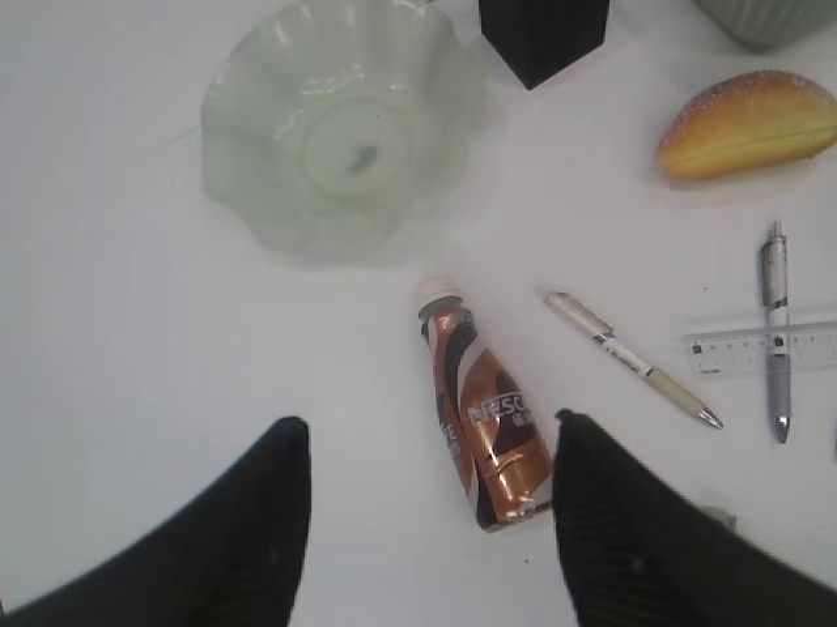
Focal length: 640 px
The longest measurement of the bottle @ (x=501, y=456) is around 0.164 metres.
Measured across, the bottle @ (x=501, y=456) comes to 0.053 metres.
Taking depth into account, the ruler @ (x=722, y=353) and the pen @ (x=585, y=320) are 0.090 metres apart.
